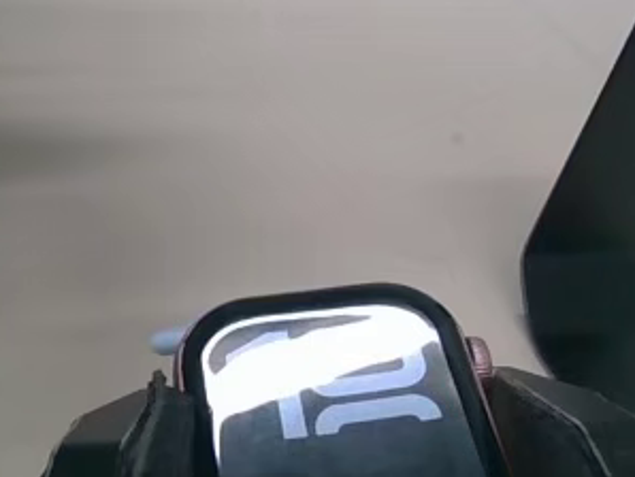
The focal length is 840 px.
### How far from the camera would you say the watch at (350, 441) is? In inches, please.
3.6 in from the camera.

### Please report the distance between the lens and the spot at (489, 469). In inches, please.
Depth: 3.5 in.

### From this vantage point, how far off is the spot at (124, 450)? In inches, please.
I'd say 3.1 in.

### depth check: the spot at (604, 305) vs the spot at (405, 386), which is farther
The spot at (604, 305).

